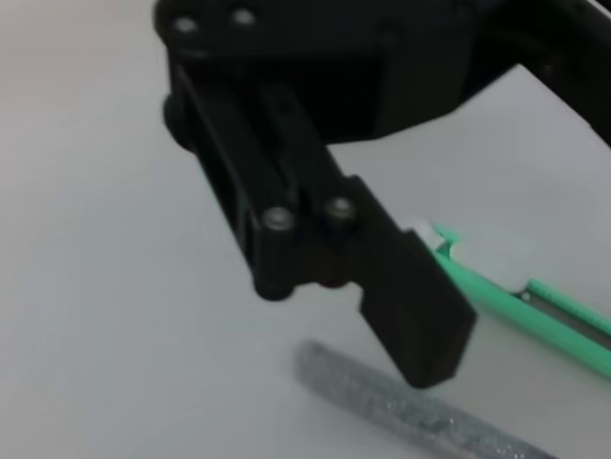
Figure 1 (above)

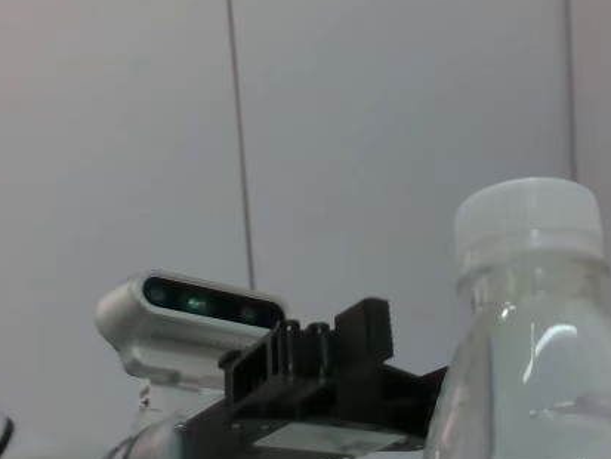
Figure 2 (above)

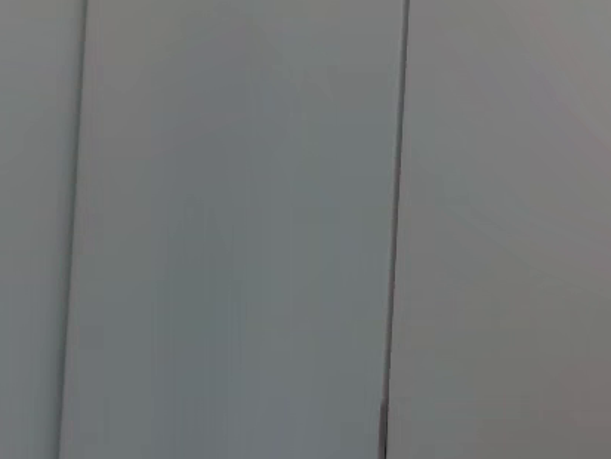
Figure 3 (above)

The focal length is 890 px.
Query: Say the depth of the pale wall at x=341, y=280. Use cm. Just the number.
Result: 53
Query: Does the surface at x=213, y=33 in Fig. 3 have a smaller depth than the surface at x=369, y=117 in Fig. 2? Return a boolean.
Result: true
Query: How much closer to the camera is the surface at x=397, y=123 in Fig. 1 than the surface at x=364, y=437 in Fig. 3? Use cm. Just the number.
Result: 32
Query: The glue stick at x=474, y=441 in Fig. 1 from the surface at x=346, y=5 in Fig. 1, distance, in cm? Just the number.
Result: 13
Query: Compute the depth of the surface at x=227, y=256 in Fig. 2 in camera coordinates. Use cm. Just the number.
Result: 86
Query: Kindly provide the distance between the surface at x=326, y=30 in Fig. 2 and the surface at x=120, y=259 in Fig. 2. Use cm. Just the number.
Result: 29
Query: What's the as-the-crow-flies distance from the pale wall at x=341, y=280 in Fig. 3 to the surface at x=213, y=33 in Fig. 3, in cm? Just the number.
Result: 23
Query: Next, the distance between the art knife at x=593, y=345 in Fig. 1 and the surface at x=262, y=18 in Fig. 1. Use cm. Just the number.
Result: 16
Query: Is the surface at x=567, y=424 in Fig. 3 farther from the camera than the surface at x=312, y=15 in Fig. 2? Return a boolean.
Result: false
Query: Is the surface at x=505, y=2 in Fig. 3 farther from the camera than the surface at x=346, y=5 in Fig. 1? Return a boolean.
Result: true
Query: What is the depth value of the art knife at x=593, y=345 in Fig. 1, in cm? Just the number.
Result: 27
